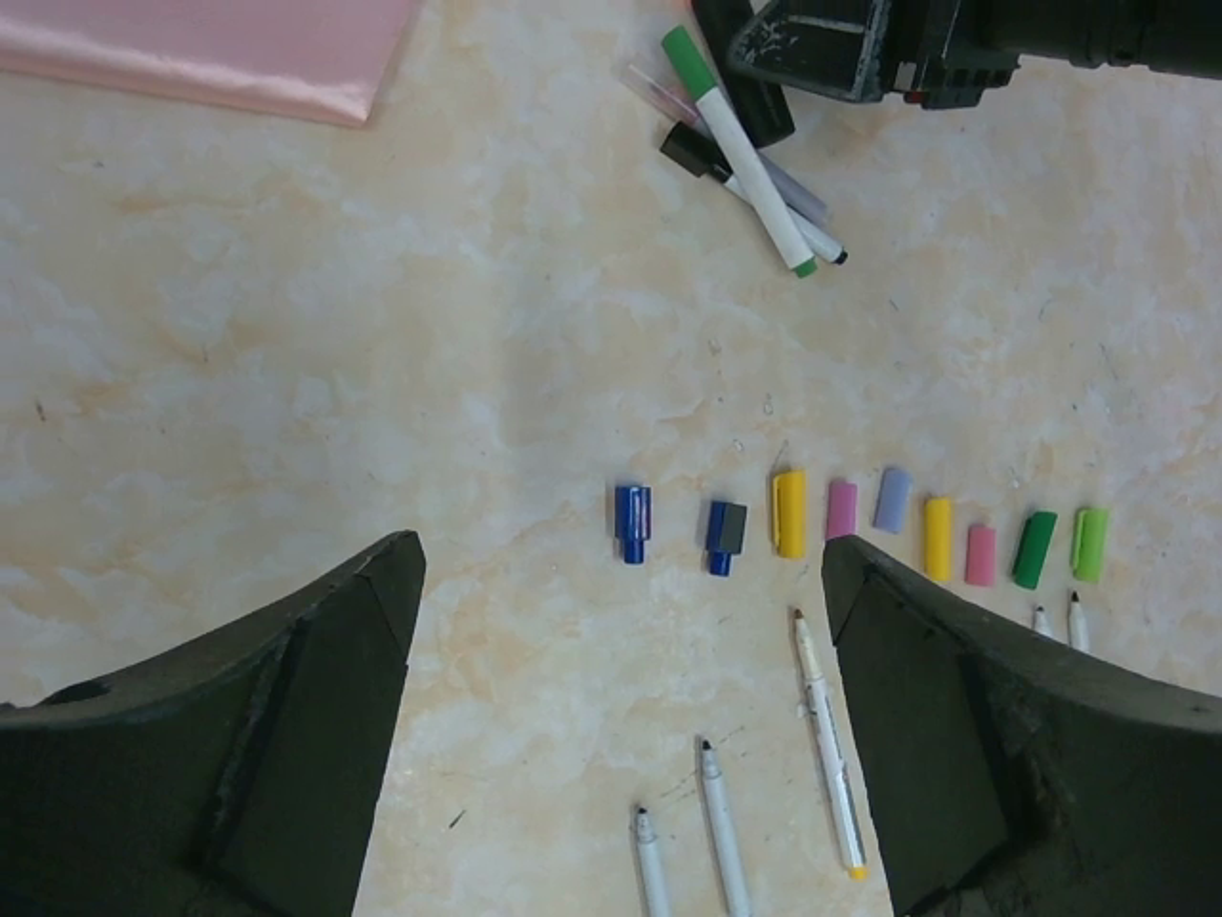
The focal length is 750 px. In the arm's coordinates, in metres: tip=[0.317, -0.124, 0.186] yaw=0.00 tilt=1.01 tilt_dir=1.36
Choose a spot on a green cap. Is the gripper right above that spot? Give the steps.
Green cap: at (680, 48)
Going straight down, the gripper lands at: (502, 547)
Offset right in the image ~ 0.069 m
Offset up in the image ~ 0.217 m
Image right, in the arm's axes = (cos(yaw), sin(yaw)) = (cos(0.00), sin(0.00)) = (1.000, 0.000)
Image up, in the arm's axes = (-sin(yaw), cos(yaw)) = (0.000, 1.000)
Move = offset right * image right + offset up * image up = 0.069 * (1.000, 0.000) + 0.217 * (0.000, 1.000) = (0.069, 0.217) m
Target = tip + move = (0.317, -0.124) + (0.069, 0.217) = (0.386, 0.093) m
Distance to move = sqrt(0.069**2 + 0.217**2) = 0.228 m
Lined up (within 0.02 m)? 0.228 >= 0.02, so no
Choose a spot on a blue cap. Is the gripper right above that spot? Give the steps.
Blue cap: at (634, 505)
Going straight down, the gripper lands at: (502, 547)
Offset right in the image ~ 0.054 m
Offset up in the image ~ 0.018 m
Image right, in the arm's axes = (cos(yaw), sin(yaw)) = (cos(0.00), sin(0.00)) = (1.000, 0.000)
Image up, in the arm's axes = (-sin(yaw), cos(yaw)) = (0.000, 1.000)
Move = offset right * image right + offset up * image up = 0.054 * (1.000, 0.000) + 0.018 * (0.000, 1.000) = (0.054, 0.018) m
Target = tip + move = (0.317, -0.124) + (0.054, 0.018) = (0.371, -0.106) m
Distance to move = sqrt(0.054**2 + 0.018**2) = 0.057 m
Lined up (within 0.02 m)? 0.057 >= 0.02, so no
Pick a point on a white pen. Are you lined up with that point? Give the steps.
White pen: at (816, 686)
Going straight down, the gripper lands at: (502, 547)
Offset right in the image ~ 0.147 m
Offset up in the image ~ -0.065 m
Image right, in the arm's axes = (cos(yaw), sin(yaw)) = (cos(0.00), sin(0.00)) = (1.000, 0.000)
Image up, in the arm's axes = (-sin(yaw), cos(yaw)) = (0.000, 1.000)
Move = offset right * image right + offset up * image up = 0.147 * (1.000, 0.000) + (-0.065) * (0.000, 1.000) = (0.147, -0.065) m
Target = tip + move = (0.317, -0.124) + (0.147, -0.065) = (0.464, -0.189) m
Distance to move = sqrt(0.147**2 + (-0.065)**2) = 0.161 m
Lined up (within 0.02 m)? 0.161 >= 0.02, so no
